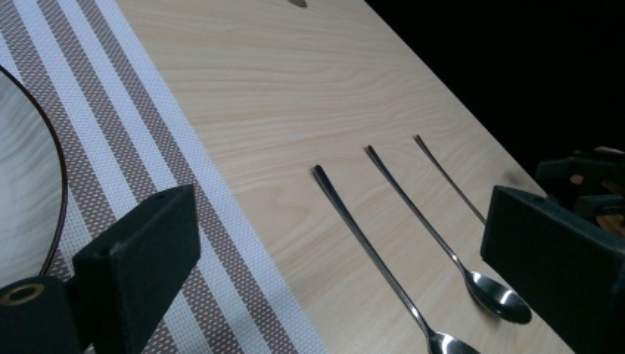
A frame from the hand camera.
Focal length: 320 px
1. Can you measure the plate located at (21, 183) to pixel (241, 49)? Answer in millimetres. A rough figure will do. Number only.
207
2. Please determine how far apart pixel (472, 320) and pixel (19, 183) are. Answer in millimetres. A rough figure will do. Number only.
277
3. Tell me the distance from the camera to the plate located at (21, 183). Answer in millimetres. A rough figure will do. Number only.
119
4. Estimate depth: pixel (173, 269). Answer in millimetres. A rough figure will do. Number only.
77
5. Which one's further back, pixel (472, 320) or pixel (588, 255)?
pixel (472, 320)
6. Find the distance between pixel (304, 282) and the camera. Answer in millimetres. A rough figure will do. Number only.
179
7. Between pixel (93, 99) and pixel (19, 183), what's closest to the camera?
pixel (19, 183)
8. Compute the depth of pixel (241, 49) in camera coordinates. Answer in millimetres. A rough figure will do. Number only.
284
